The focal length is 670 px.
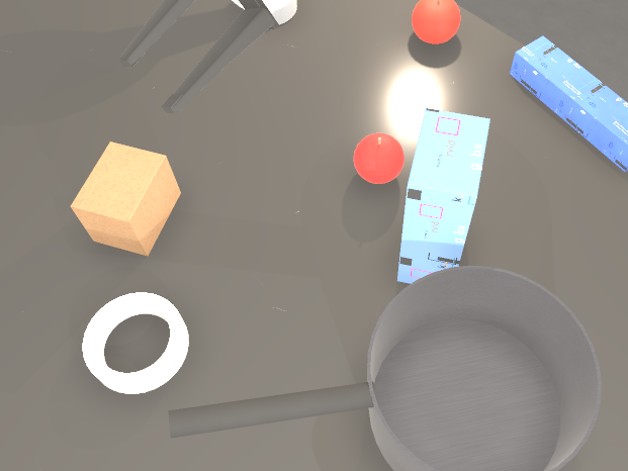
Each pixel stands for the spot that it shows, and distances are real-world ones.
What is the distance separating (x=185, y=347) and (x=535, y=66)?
1.810 ft

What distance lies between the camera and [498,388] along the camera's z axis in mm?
673

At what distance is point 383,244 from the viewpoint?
77.3 cm

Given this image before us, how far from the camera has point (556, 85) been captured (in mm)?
829

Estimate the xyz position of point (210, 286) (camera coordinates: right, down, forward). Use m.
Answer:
(-0.115, 0.057, 0.758)

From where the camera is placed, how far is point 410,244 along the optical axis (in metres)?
0.671

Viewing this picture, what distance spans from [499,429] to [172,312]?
1.167ft

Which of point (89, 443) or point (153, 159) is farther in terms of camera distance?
point (153, 159)

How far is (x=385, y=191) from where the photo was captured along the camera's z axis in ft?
2.658

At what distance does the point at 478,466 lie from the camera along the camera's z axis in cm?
63.5

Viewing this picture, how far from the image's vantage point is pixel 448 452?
0.644m

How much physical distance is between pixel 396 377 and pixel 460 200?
0.208m

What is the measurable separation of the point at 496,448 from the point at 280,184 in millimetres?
391

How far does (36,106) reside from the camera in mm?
912

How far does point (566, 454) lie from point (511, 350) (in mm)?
150

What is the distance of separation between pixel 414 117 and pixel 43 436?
22.26 inches

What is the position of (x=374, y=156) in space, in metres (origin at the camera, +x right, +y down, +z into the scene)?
(0.070, -0.092, 0.773)

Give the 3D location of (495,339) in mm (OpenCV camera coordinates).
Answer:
(191, 110, 701)

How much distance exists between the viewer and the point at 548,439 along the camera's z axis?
2.113 ft
